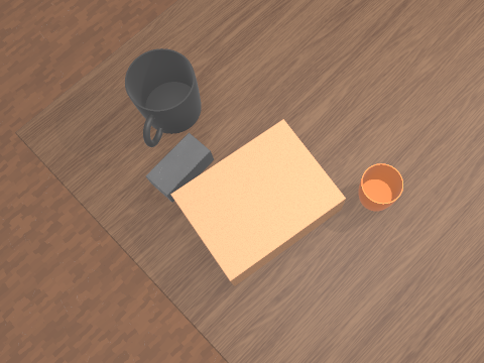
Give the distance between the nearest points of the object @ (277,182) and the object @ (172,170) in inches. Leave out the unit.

0.4

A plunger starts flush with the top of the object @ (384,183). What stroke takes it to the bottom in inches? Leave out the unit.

2.2

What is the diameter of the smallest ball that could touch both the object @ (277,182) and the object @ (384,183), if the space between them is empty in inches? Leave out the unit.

1.1

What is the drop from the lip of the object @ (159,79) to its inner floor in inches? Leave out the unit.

3.5

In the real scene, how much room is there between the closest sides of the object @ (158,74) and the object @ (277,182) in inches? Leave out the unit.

3.3

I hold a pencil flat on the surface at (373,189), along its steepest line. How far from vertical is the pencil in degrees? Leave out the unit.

90

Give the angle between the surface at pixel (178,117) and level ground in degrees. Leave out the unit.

87

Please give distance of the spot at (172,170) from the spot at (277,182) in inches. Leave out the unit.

6.2

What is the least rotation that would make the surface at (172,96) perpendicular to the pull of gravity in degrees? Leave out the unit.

0

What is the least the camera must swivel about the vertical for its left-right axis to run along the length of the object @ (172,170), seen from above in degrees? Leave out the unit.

48

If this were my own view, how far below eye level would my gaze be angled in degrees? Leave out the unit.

72

